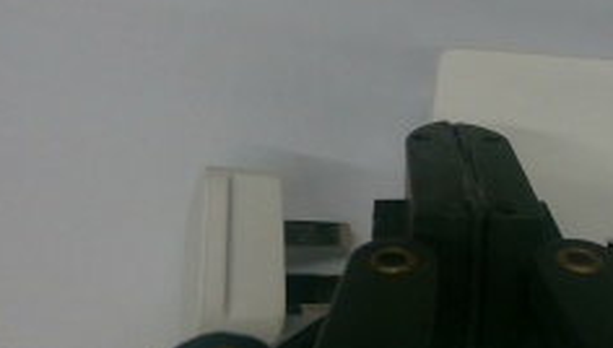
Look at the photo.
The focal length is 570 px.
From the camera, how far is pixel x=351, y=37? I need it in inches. ~6.2 inches
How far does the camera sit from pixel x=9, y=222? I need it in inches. ~6.4 inches
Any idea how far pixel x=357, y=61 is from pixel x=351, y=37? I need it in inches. ~0.3 inches
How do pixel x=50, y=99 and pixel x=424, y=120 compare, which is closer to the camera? pixel x=424, y=120
